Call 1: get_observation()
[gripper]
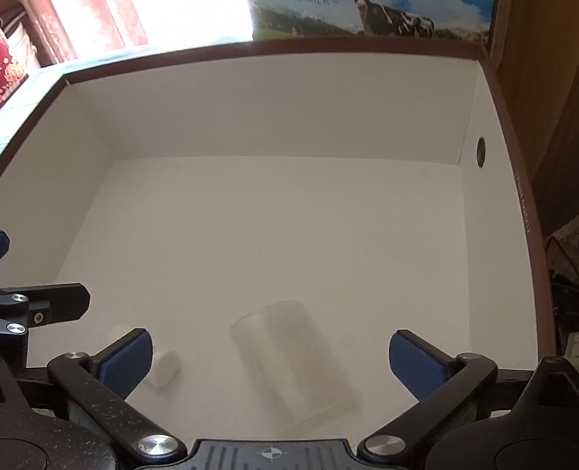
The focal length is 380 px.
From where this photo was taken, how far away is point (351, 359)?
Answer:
around 23.4 cm
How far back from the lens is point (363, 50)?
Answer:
around 23.2 cm
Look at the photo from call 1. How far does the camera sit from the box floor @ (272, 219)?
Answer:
around 30.2 cm
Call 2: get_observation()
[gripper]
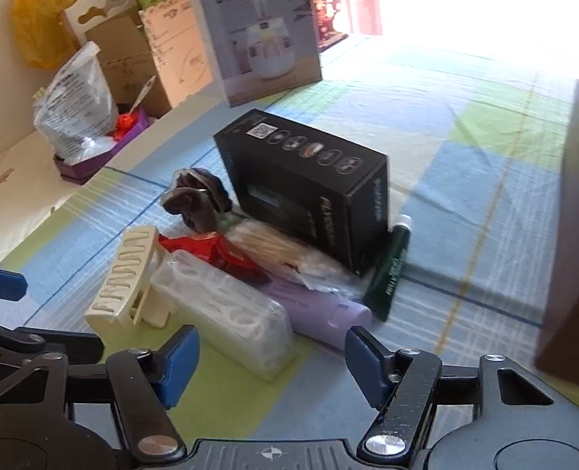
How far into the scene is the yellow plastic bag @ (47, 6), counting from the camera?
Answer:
around 102.2 cm
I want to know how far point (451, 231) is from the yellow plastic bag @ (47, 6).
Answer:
around 149.6 cm
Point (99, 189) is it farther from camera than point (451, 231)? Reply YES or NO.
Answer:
YES
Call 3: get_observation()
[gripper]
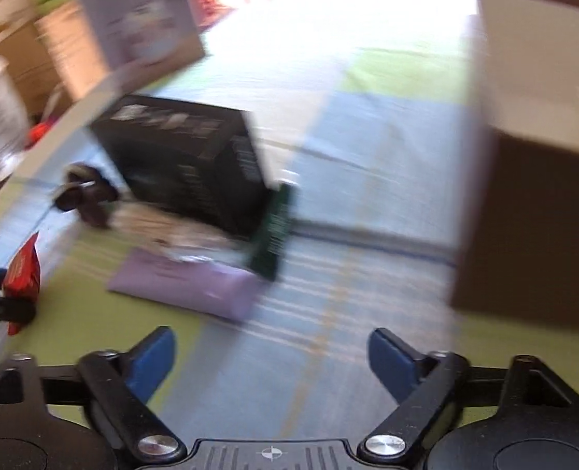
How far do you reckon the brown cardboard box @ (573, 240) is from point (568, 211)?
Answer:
around 1.7 cm
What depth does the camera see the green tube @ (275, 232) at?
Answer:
around 24.5 cm
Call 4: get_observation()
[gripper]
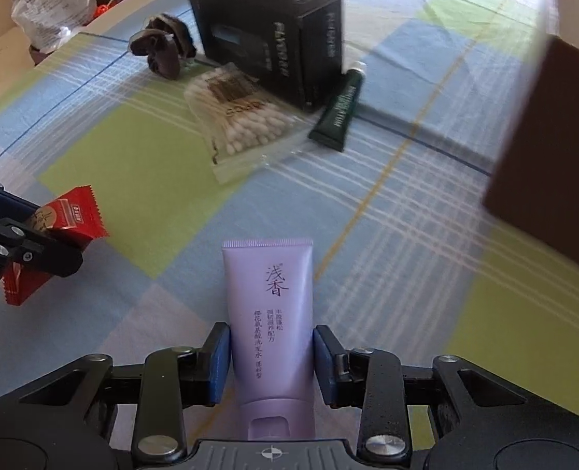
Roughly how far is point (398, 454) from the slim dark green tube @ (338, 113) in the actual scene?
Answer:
around 22.8 cm
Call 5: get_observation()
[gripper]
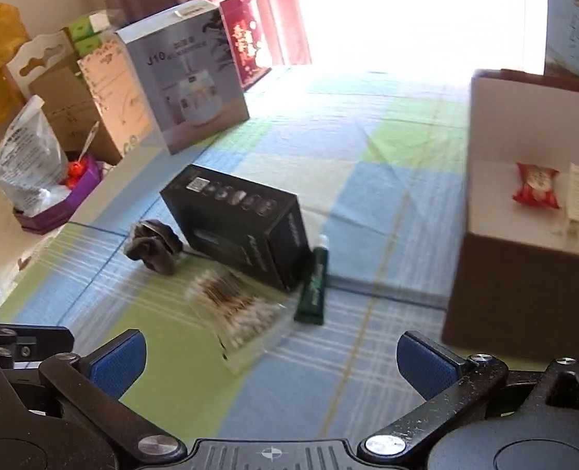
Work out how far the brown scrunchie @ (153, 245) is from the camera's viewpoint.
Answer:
around 35.1 cm
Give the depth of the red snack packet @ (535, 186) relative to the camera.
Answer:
around 32.7 cm
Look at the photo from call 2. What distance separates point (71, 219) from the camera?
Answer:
around 37.3 cm
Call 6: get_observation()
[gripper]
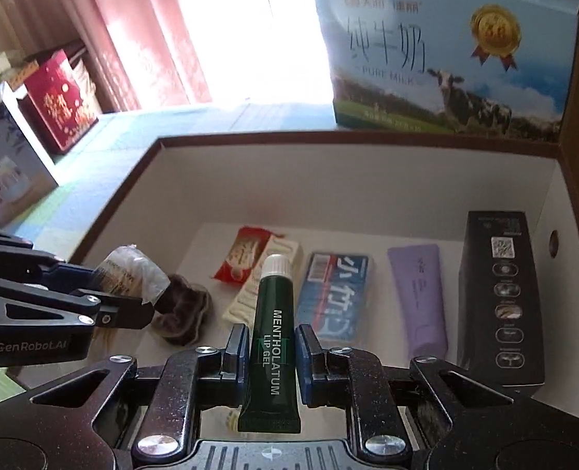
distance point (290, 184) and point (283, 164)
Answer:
around 2.2 cm
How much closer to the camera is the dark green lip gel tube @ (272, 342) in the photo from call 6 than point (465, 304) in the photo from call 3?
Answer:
6.5 cm
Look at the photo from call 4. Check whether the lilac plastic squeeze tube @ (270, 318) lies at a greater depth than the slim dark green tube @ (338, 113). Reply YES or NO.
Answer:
NO
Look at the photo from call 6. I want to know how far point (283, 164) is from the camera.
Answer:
around 31.9 cm
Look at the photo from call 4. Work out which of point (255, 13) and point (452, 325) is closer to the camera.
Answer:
point (452, 325)
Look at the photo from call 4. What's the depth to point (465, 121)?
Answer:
around 25.5 cm
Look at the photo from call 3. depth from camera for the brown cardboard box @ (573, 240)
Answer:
around 12.7 cm
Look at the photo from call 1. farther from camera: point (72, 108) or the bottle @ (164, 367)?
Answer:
point (72, 108)
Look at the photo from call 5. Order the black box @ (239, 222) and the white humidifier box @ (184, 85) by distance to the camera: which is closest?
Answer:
the black box
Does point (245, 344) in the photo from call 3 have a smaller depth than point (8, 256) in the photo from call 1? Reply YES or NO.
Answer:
YES
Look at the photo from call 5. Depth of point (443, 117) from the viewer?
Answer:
around 48.2 cm
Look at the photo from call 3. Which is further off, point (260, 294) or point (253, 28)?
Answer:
point (253, 28)
